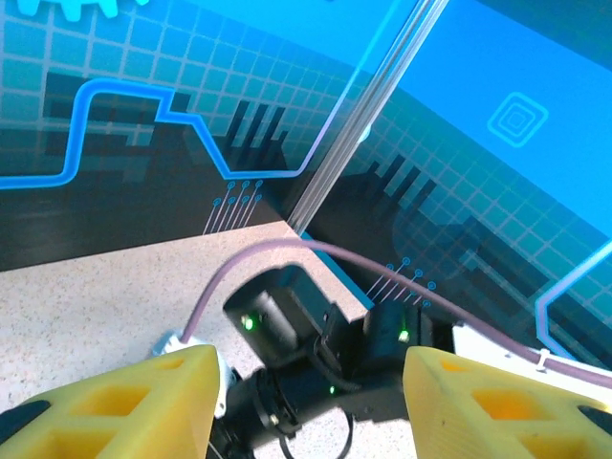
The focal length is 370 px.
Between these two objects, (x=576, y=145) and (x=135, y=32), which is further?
(x=576, y=145)

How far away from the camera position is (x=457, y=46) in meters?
0.681

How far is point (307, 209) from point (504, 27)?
0.540 m

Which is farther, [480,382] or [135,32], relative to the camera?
[135,32]

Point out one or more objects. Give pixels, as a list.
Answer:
- purple cable (288, 243)

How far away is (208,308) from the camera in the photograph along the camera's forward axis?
0.624 m

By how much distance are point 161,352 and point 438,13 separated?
2.401 feet

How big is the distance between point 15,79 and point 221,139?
285 mm

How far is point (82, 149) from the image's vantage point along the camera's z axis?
46.3cm

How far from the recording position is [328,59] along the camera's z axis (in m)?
0.646

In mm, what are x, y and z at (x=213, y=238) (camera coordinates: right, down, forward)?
(-189, 20, 766)

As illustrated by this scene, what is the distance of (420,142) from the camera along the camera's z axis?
75.4 cm

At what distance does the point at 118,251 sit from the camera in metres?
0.622

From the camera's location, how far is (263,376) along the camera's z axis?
1.017 feet

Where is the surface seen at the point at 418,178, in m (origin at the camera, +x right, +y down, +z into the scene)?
(0.232, -0.104, 0.768)

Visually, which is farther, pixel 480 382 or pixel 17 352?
pixel 17 352

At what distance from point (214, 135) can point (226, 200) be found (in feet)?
0.539

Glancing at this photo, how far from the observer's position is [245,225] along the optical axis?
0.839 metres
